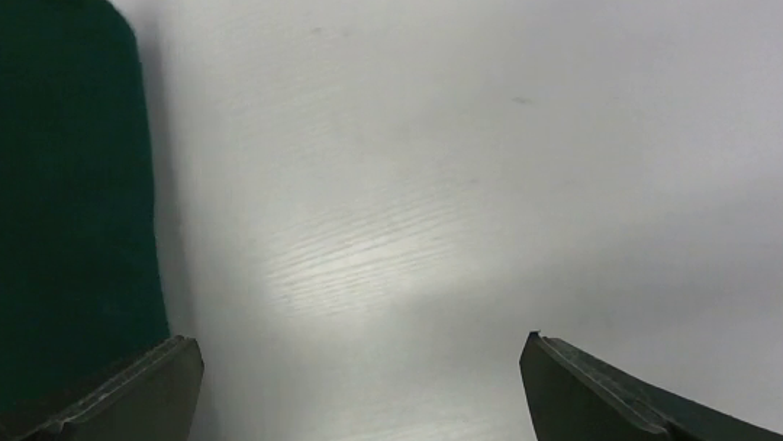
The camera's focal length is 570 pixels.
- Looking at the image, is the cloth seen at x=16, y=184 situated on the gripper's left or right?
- Left, as far as I can tell.
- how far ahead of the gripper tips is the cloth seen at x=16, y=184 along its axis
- About 111 mm, forward only.
